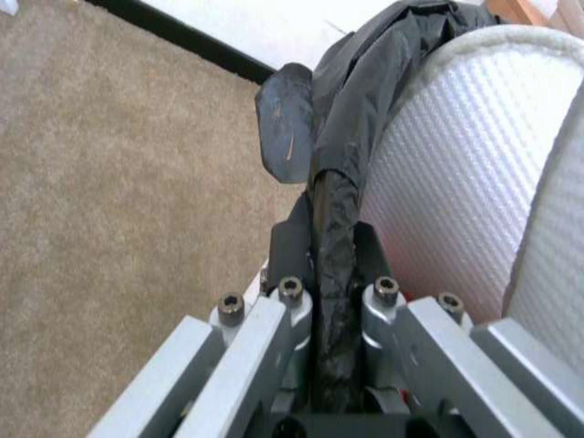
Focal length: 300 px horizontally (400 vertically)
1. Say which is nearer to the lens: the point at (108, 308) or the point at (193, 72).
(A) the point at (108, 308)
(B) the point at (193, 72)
(A)
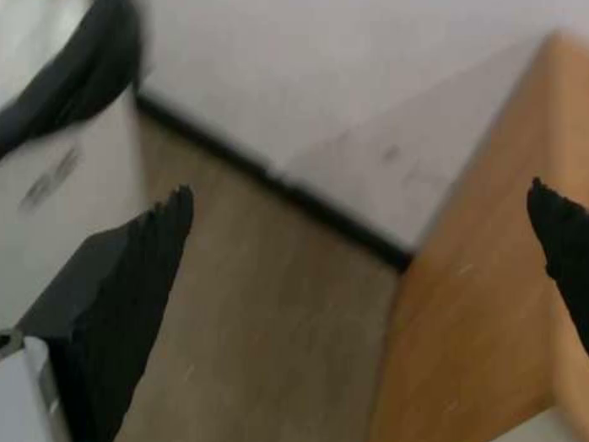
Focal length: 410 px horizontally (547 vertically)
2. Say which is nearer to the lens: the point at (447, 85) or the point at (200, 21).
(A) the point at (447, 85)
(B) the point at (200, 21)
(A)
